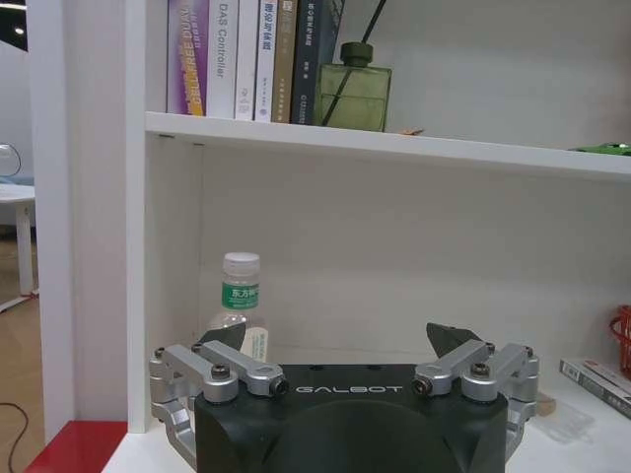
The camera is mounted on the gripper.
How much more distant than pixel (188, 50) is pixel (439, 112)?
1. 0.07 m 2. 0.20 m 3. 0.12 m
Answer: 2
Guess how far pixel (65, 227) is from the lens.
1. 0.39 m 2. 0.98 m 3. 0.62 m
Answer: 3
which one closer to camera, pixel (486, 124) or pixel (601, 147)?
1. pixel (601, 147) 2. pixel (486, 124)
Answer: 1
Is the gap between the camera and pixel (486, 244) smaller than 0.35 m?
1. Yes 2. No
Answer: 2
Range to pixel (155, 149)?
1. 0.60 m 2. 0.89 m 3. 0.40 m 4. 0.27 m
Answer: 3
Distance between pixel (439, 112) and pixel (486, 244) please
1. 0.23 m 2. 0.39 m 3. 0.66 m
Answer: 1
